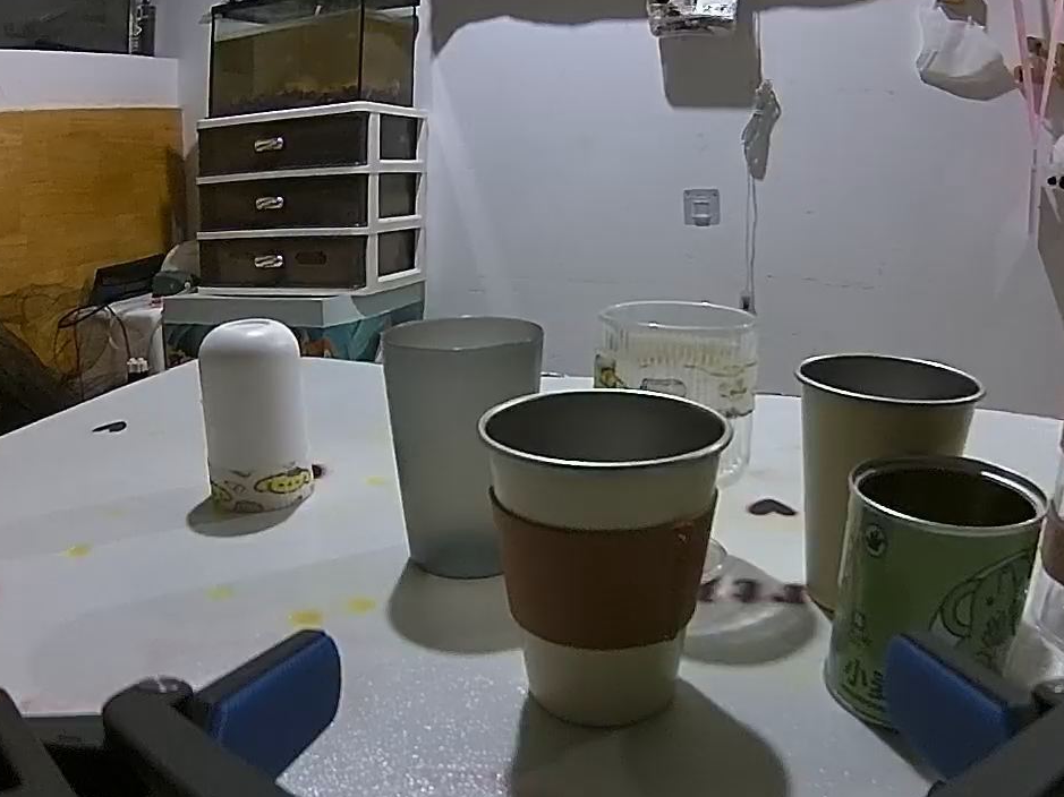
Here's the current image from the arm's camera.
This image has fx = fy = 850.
A gripper closing on the white cup located at (604, 478) needs an opening of about 6.6cm.
The span of the white cup located at (604, 478) along its longest direction is 12.1cm.
Between the metal cup located at (938, 554) and the white cup located at (604, 478), the distance is 11.2cm.
The camera is separated from the metal cup located at (938, 554) by 25.9cm.
